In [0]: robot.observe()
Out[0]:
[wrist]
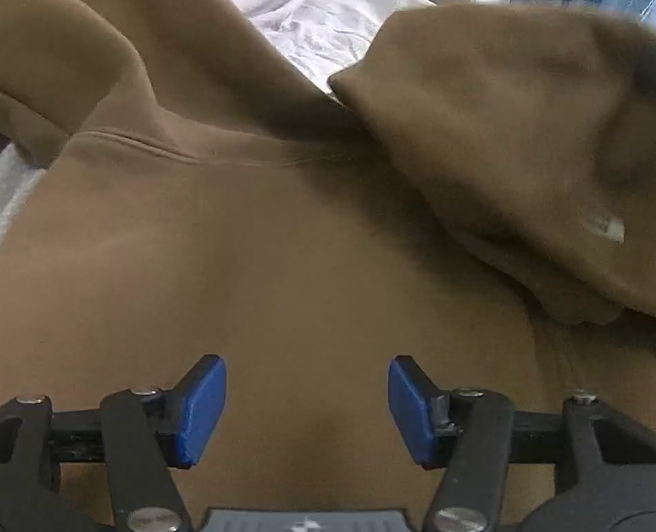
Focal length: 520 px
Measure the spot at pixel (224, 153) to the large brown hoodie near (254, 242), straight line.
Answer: around 5.7 centimetres
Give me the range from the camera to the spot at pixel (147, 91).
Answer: around 22.9 centimetres
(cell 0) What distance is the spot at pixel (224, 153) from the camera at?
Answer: around 23.9 centimetres
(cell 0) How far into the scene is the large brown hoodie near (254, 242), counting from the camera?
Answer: around 20.8 centimetres
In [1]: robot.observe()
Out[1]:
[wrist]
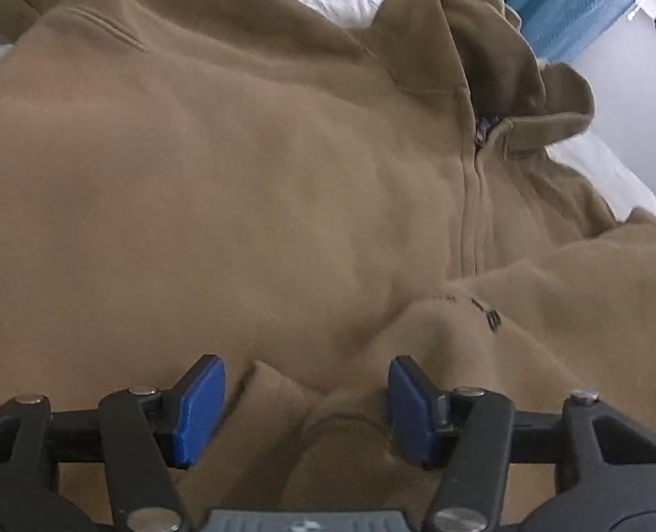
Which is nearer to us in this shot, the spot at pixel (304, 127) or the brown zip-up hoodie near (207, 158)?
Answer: the brown zip-up hoodie near (207, 158)
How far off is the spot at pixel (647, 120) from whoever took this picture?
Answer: around 196.1 centimetres
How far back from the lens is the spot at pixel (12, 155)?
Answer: around 16.2 centimetres
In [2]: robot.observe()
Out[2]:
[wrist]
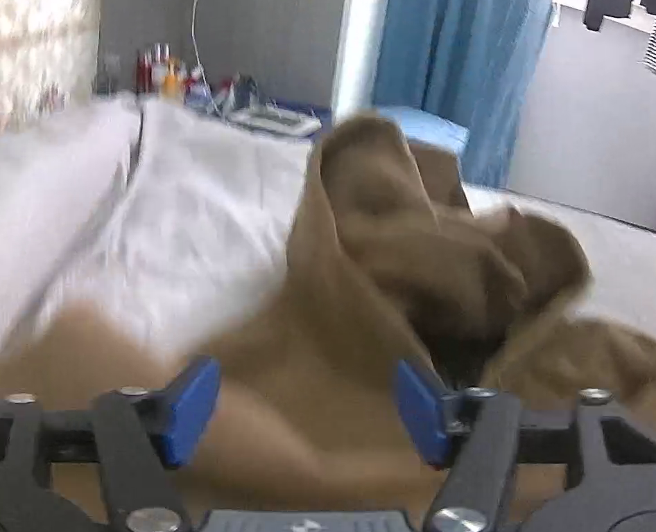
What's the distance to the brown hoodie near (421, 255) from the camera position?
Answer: around 35.7 centimetres
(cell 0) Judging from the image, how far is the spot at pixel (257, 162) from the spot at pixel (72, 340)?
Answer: around 13.3 centimetres
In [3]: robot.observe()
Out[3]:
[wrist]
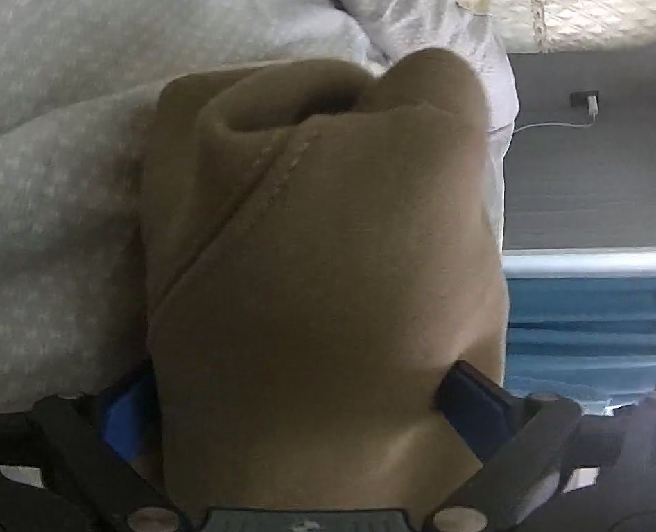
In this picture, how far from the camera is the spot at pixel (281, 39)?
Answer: around 21.7 centimetres
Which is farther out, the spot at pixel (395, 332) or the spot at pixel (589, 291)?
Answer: the spot at pixel (589, 291)
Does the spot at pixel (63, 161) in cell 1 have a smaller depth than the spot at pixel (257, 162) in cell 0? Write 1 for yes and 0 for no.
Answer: 1
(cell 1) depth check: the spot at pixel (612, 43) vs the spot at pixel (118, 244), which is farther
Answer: the spot at pixel (612, 43)
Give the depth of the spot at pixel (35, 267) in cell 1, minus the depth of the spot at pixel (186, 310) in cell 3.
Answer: 4.7 centimetres
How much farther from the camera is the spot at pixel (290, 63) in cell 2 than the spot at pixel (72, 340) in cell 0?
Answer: 111.9 centimetres
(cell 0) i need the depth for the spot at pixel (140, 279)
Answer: around 17.0 centimetres
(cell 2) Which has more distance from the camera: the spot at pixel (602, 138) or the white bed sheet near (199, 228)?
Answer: the spot at pixel (602, 138)
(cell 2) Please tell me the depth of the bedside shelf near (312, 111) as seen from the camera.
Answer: around 126.3 centimetres
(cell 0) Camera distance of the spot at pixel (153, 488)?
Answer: around 6.9 centimetres
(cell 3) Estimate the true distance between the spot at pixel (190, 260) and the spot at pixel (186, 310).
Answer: around 1.1 centimetres
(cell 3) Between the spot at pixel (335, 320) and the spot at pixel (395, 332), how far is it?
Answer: around 1.4 centimetres
